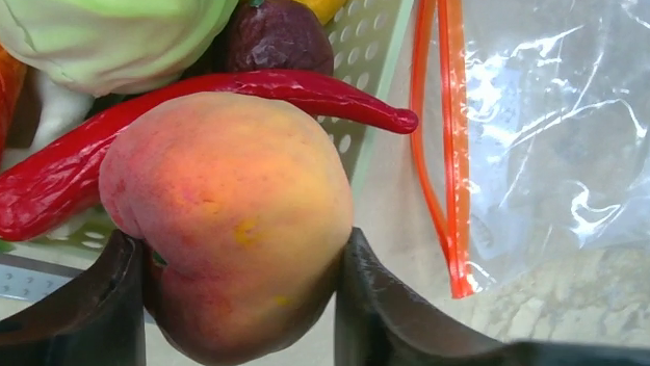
The gap between the jaw tips and the red chili is about seven centimetres.
